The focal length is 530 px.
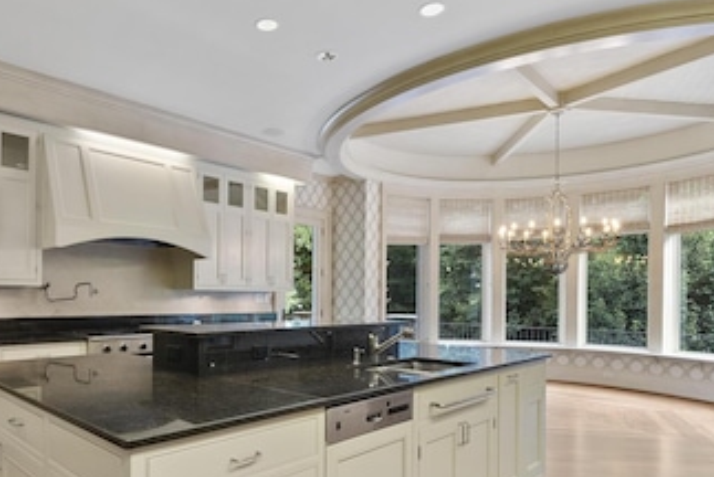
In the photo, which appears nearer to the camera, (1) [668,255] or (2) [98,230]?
(2) [98,230]

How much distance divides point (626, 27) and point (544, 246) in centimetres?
282

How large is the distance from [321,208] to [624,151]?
12.3ft

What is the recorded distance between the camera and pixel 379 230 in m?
7.55

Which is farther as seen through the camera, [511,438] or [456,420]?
[511,438]

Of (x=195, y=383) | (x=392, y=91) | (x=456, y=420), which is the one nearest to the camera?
(x=195, y=383)

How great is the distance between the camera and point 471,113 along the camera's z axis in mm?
5917

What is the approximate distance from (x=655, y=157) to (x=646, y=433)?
3.55 meters

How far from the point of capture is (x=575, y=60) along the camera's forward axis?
481 cm

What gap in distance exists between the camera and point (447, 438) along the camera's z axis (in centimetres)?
247

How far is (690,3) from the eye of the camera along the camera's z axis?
361cm

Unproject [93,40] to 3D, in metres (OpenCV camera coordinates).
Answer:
(-1.83, -1.35, 3.48)

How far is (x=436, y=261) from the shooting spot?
8.18 meters

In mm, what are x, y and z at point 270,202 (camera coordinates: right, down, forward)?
(-1047, -388, 5991)

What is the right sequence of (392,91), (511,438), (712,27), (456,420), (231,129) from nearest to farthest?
(456,420)
(511,438)
(712,27)
(392,91)
(231,129)

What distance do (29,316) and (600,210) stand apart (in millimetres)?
6955

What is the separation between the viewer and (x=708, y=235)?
707 centimetres

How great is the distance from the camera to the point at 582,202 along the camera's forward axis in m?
7.85

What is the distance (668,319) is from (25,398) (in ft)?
24.2

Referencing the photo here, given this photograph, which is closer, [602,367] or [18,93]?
[18,93]

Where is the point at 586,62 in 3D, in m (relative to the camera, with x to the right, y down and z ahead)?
(1.73, -1.36, 4.90)

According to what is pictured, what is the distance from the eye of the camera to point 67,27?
3.29 m

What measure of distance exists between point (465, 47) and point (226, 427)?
10.9 feet
